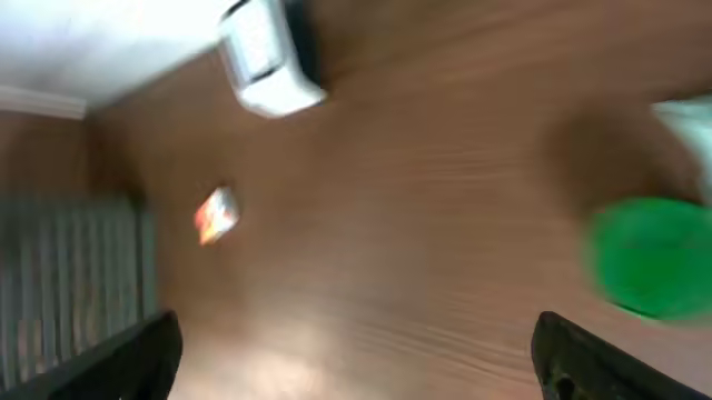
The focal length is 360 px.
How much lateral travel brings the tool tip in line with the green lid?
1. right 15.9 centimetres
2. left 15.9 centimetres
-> 1. right 15.9 centimetres
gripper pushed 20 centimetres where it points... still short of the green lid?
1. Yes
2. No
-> 2. No
